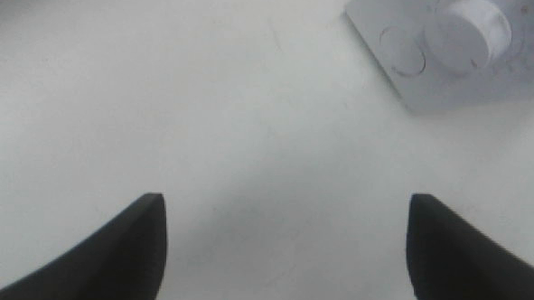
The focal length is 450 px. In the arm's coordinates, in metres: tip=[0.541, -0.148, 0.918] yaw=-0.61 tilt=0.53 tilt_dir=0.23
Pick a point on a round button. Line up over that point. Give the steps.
Round button: at (468, 34)
Spot straight below the gripper: (182, 162)
Offset right in the picture ≈ 0.113 m
Offset up in the picture ≈ 0.068 m
Picture right, in the arm's axes = (cos(yaw), sin(yaw)) = (cos(-0.61), sin(-0.61)) = (0.820, -0.573)
Picture up, in the arm's axes = (-sin(yaw), cos(yaw)) = (0.573, 0.820)
Move = offset right × picture right + offset up × picture up = 0.113 × (0.820, -0.573) + 0.068 × (0.573, 0.820) = (0.132, -0.009) m
Goal = tip + move = (0.541, -0.148) + (0.132, -0.009) = (0.673, -0.157) m
Distance to move = √(0.132² + (-0.009)²) = 0.132 m
Lined up to begin with (within 0.02 m)? 0.132 ≥ 0.02, so no
